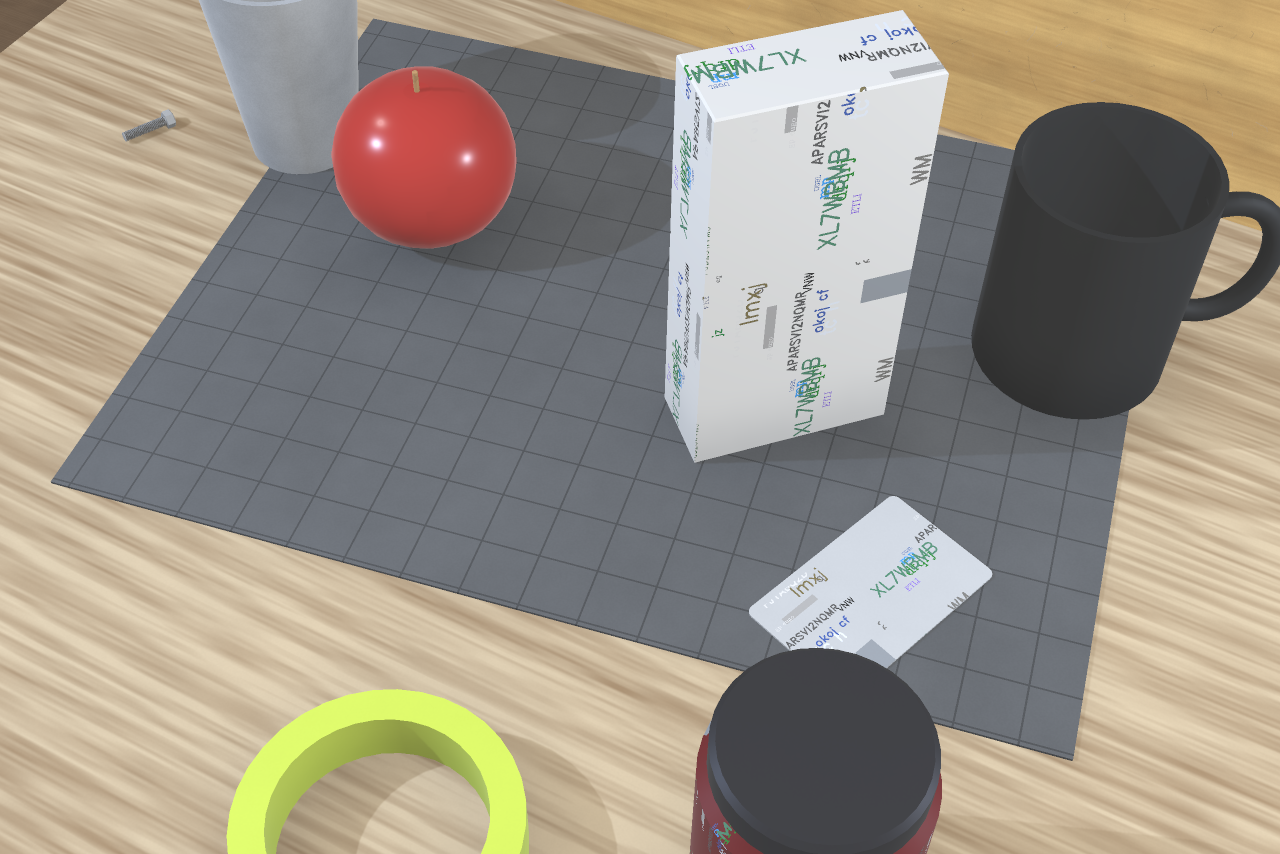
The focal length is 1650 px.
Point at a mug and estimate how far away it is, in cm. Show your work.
Position in the image: (1096, 290)
Edge pixels: (1096, 418), (1168, 116)
Apparent span = sqrt((1168 - 1096)^2 + (418 - 116)^2) = 310 px
True span ≈ 12.8 cm
Depth = focal length * true span / apparent span = 1650 * 12.8 / 310 = 68.1 cm
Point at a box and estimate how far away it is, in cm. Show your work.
Position in the image: (795, 227)
Edge pixels: (670, 232), (916, 240)
Apparent span = sqrt((916 - 670)^2 + (240 - 232)^2) = 246 px
True span ≈ 9.3 cm
Depth = focal length * true span / apparent span = 1650 * 9.3 / 246 = 62.4 cm
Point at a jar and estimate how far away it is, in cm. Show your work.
Position in the image: (817, 761)
Edge pixels: (699, 751), (940, 751)
Apparent span = 940 - 699 = 241 px
True span ≈ 7.1 cm
Depth = focal length * true span / apparent span = 1650 * 7.1 / 241 = 48.6 cm
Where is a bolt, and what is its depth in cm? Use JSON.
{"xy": [151, 125], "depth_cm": 81.7}
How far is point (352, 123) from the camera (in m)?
0.723
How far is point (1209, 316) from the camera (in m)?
0.710
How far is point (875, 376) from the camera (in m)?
0.682
